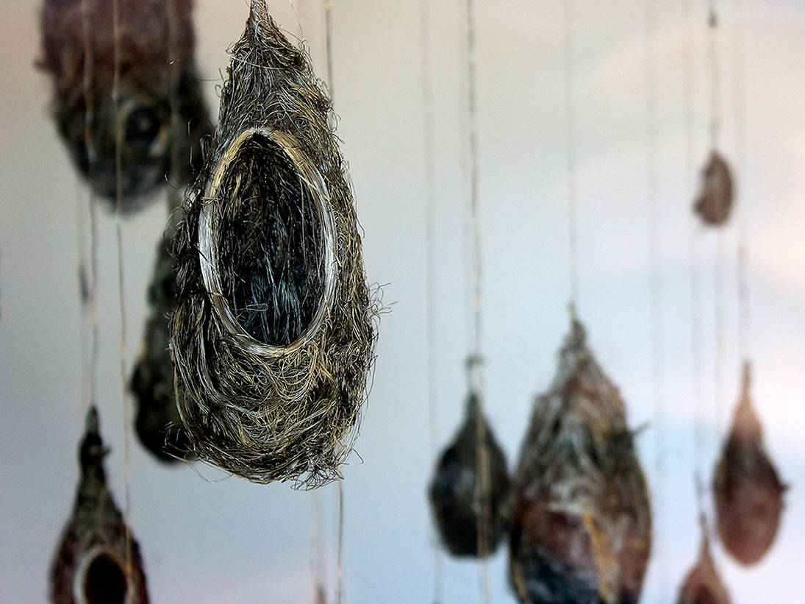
### What depth does the camera see the nest hanging from cord seen at (158, 365) at, in mm?
Roughly 705 millimetres from the viewpoint.

### In this picture, how far from the camera is the pale rim around nest opening seen at (212, 237), in mm?
About 618 millimetres.

### If I drew a straight line from the pale rim around nest opening seen at (212, 237) to the nest hanging from cord seen at (158, 365), how long would it be, in mm?
roughly 134 millimetres

### how far apart the surface at (693, 95) and the surface at (723, 121)
Measure in mm.
It comes to 30 millimetres.

### Let me know the depth of the surface at (26, 504). Measure in mm.
702 millimetres.

### How far from the camera would you say the surface at (693, 95) is, in mm?
I'd say 770 millimetres.

